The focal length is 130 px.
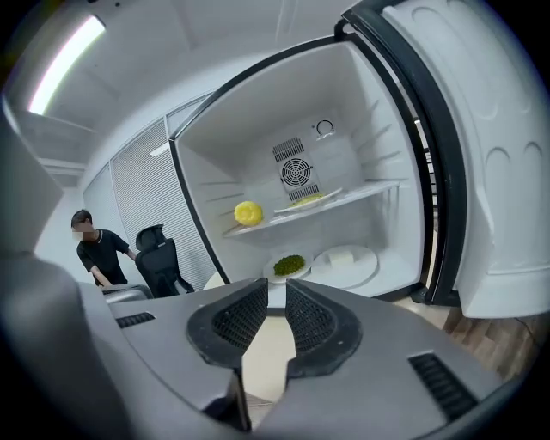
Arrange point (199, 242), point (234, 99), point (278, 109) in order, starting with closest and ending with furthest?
1. point (234, 99)
2. point (278, 109)
3. point (199, 242)

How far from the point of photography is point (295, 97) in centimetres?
21.0

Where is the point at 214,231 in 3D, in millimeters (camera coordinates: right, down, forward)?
(-131, 31, 260)

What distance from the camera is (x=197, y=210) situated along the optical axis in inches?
9.34

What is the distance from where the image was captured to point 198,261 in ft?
4.119

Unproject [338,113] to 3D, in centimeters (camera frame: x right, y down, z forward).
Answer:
(16.1, -26.8, 26.5)

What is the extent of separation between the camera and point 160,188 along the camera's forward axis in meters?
1.125

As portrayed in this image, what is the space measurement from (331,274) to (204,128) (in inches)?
16.15

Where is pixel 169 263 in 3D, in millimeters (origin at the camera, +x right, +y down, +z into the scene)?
(-930, 406, 913)

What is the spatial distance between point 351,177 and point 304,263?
266 mm

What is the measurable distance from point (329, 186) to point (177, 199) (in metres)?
1.431

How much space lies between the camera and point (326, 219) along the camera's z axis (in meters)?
0.363

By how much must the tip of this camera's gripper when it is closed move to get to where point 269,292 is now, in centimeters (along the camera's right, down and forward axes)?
(-0.9, 13.0, 18.1)

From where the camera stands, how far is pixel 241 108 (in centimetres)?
20.0

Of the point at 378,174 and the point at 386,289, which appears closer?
the point at 386,289

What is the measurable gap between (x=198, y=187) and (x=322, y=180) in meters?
0.309

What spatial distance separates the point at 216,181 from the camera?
30.1 cm

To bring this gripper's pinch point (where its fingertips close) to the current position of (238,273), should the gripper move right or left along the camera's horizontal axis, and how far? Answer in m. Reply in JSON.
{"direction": "left", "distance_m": 0.081}

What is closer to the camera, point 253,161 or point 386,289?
point 386,289

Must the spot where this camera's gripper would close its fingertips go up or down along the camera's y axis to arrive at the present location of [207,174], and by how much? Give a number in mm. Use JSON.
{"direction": "up", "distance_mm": 153}

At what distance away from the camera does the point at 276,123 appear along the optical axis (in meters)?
0.289

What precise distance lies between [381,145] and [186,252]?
164.9cm

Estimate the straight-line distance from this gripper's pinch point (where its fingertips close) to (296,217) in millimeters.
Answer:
134

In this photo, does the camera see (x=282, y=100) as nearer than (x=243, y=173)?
Yes

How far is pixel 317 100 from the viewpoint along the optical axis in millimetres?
229

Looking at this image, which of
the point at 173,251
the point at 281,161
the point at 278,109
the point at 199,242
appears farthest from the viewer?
the point at 199,242
